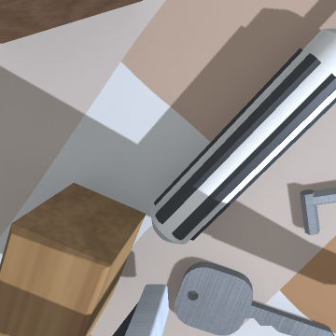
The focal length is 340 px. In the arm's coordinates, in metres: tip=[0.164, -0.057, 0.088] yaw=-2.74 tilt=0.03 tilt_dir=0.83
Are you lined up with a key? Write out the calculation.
Key: at (231, 304)
Where the gripper would land: (262, 280)
Error right in the picture: about -0.011 m
Error up in the picture: about -0.007 m
Picture right, in the arm's axes = (cos(yaw), sin(yaw)) = (cos(-2.74), sin(-2.74)) = (-0.920, -0.391)
Picture up, in the arm's axes = (-sin(yaw), cos(yaw)) = (0.391, -0.920)
Move = error right * picture right + error up * picture up = -0.011 * (-0.920, -0.391) + (-0.007) * (0.391, -0.920) = (0.007, 0.011) m
New position = tip + move = (0.164, -0.057) + (0.007, 0.011) = (0.171, -0.046) m
Distance to move = sqrt(0.007^2 + 0.011^2) = 0.013 m
Lined up (within 0.02 m)? 0.013 < 0.02, so yes
